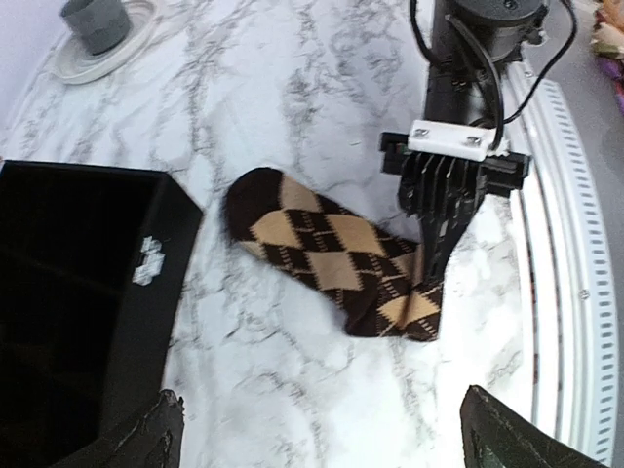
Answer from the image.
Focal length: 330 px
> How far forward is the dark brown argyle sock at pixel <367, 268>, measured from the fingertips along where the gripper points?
6.1 in
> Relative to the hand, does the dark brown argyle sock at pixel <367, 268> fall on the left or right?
right
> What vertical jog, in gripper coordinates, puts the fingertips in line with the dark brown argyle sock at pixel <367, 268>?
1.4 in down
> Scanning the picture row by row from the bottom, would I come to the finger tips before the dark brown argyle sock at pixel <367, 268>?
yes
